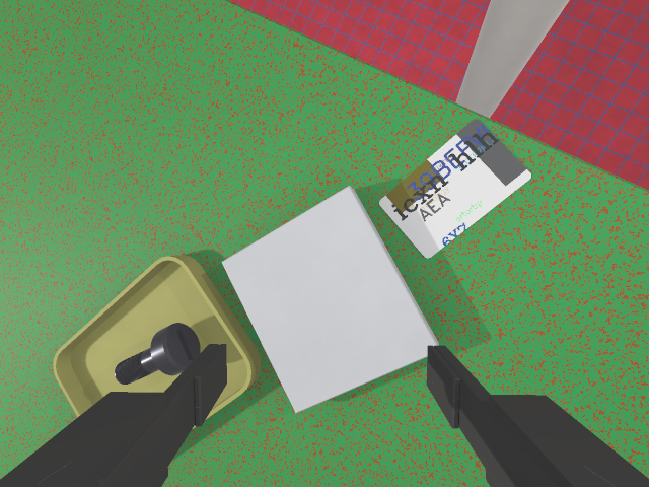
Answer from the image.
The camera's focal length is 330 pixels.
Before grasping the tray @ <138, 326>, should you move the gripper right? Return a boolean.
false

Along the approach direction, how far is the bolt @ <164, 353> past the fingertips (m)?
around 0.101 metres

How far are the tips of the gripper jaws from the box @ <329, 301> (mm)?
around 94 millimetres

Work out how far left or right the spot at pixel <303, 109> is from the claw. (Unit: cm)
1.8 centimetres to the left

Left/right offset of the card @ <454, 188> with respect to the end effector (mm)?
88 millimetres to the right

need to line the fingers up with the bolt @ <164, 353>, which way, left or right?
left

